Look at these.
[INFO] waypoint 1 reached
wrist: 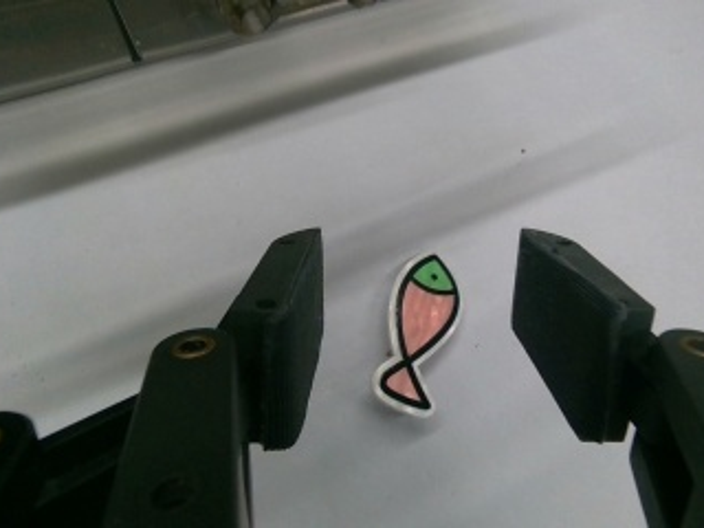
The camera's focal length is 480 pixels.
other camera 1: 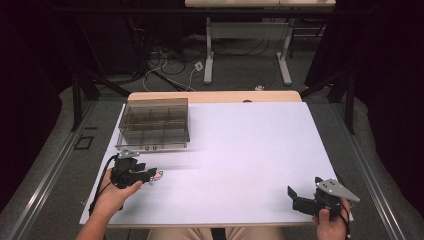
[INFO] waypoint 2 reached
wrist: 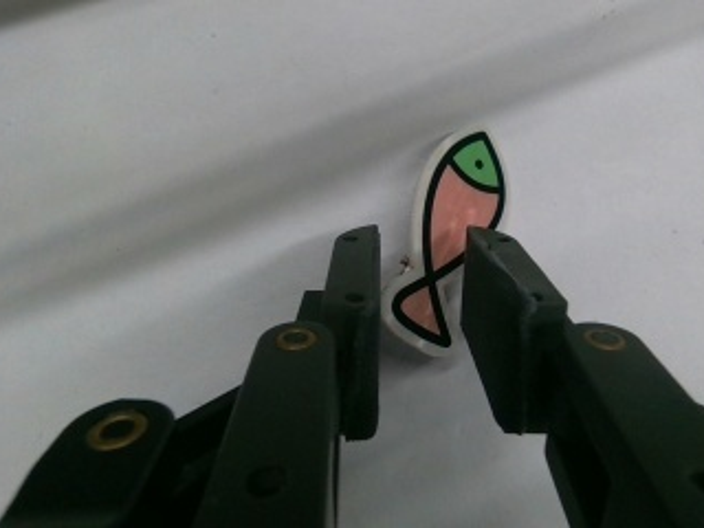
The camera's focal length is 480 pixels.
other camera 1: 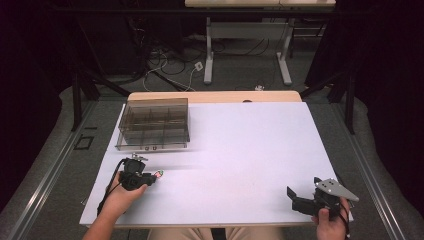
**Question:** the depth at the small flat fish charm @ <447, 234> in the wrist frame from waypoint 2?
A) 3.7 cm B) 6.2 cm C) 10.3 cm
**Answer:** C

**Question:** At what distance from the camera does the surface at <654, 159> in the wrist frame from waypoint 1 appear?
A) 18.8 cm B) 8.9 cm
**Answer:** A

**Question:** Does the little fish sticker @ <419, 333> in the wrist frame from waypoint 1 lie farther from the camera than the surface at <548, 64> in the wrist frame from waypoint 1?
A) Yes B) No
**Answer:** B

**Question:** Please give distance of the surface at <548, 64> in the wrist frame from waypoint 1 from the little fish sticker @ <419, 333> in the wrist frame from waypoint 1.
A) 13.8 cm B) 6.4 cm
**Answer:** A

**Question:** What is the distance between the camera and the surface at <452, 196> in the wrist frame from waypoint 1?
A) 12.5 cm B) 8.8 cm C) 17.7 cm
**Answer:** C

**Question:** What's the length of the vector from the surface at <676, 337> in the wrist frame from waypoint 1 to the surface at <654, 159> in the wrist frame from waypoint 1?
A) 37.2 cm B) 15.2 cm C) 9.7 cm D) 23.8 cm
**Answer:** B

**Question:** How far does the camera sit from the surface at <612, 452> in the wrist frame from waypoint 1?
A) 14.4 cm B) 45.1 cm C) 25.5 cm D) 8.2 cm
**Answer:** A

